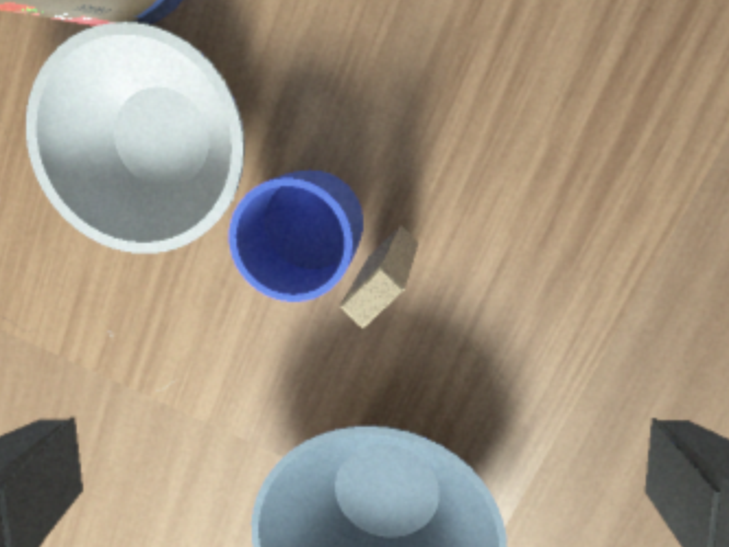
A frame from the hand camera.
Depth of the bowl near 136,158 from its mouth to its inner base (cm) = 2.5
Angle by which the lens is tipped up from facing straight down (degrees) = 17
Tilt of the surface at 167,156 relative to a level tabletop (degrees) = 0
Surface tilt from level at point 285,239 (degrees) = 1
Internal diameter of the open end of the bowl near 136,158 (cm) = 7.6
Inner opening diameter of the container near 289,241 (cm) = 4.0
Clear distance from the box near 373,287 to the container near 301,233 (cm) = 0.4
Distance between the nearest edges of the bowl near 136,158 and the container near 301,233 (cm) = 0.5
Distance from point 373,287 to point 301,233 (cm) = 7.3
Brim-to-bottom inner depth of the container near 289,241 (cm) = 3.3
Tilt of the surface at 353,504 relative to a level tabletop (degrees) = 1
